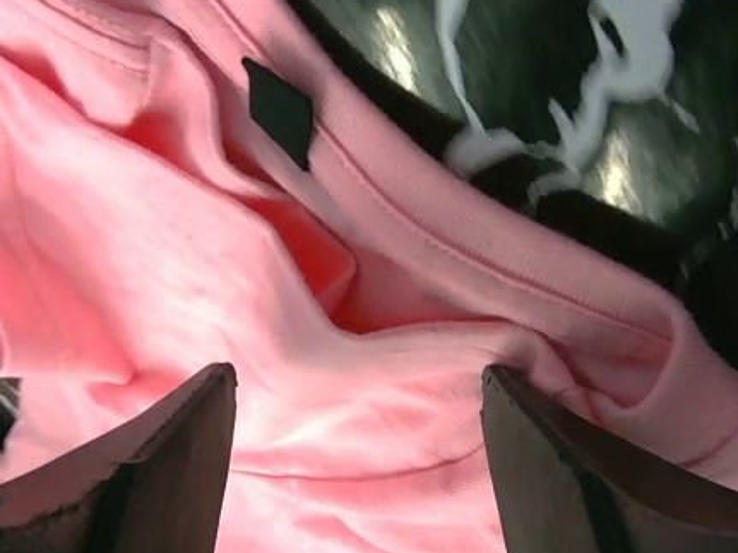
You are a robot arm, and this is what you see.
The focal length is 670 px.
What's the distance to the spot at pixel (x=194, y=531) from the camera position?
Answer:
About 11.1 cm.
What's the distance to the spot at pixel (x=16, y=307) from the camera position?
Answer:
About 21.2 cm.
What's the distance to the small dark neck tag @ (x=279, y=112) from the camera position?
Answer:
About 12.5 cm.
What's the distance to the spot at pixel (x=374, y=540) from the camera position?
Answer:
About 19.4 cm.
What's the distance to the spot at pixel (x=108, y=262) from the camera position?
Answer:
About 19.2 cm.
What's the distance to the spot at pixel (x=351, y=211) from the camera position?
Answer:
About 13.2 cm.
